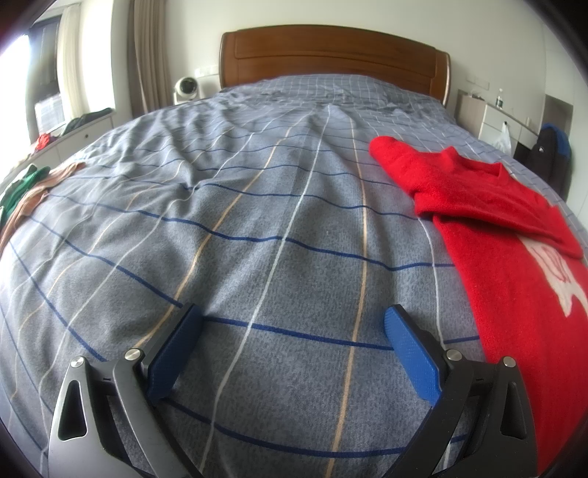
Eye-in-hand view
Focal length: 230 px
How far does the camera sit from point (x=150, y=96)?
around 1454 millimetres
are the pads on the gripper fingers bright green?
No, they're blue.
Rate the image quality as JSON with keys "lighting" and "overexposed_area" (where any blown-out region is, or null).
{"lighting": "bright, daylight from the left", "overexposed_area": "window at left edge"}
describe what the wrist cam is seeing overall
The camera looks across a bed in a bedroom, with the gripper's fingers at the bottom of the frame. Red fabric lies along the right side of the bed, some of it folded or bunched up. Behind are a headboard, pale walls, curtains on the left and low furniture on both sides.
